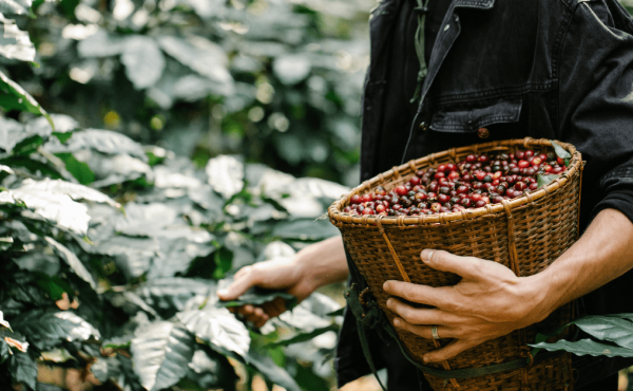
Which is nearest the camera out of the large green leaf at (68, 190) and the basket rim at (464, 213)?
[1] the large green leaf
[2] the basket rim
[2]
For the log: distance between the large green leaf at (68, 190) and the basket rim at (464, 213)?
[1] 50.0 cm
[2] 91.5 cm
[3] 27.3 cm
[1]
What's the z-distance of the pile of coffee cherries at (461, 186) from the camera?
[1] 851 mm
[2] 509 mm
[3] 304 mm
[1]
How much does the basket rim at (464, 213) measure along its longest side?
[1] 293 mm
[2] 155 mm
[1]
